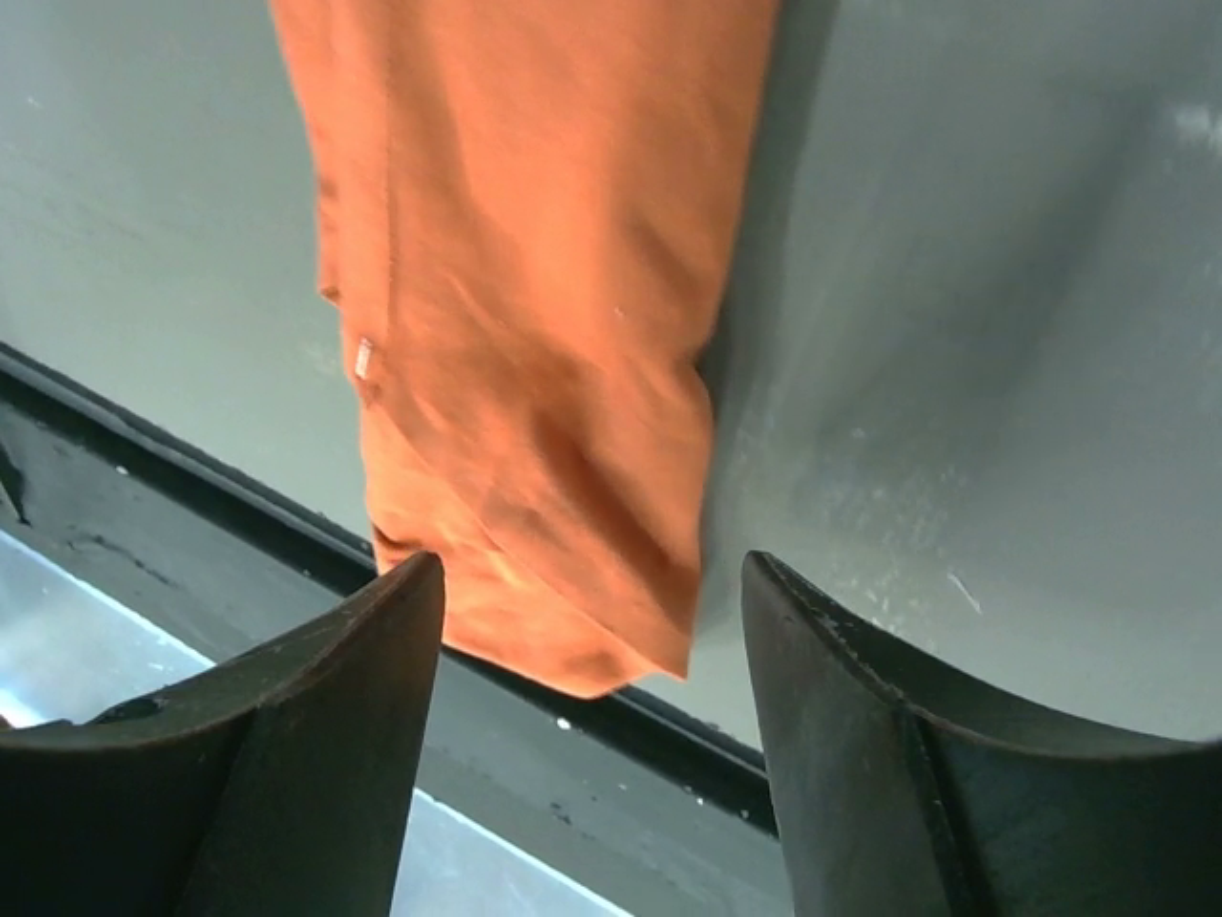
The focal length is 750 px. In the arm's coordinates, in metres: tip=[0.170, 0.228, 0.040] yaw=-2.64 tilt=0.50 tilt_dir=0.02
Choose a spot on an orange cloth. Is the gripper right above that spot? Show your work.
Orange cloth: pixel (531, 161)
Going straight down, the gripper lands at: (613, 536)
Error right in the image ~ -0.018 m
Error up in the image ~ 0.073 m
Image right, in the arm's axes = (cos(yaw), sin(yaw)) = (cos(-2.64), sin(-2.64)) = (-0.877, -0.481)
Image up, in the arm's axes = (-sin(yaw), cos(yaw)) = (0.481, -0.877)
Move = error right * image right + error up * image up = -0.018 * (-0.877, -0.481) + 0.073 * (0.481, -0.877) = (0.051, -0.055) m
Target = tip + move = (0.170, 0.228) + (0.051, -0.055) = (0.221, 0.173) m
Length of the move = sqrt(0.051**2 + (-0.055)**2) = 0.075 m
Lined up (within 0.02 m)? 0.075 >= 0.02, so no
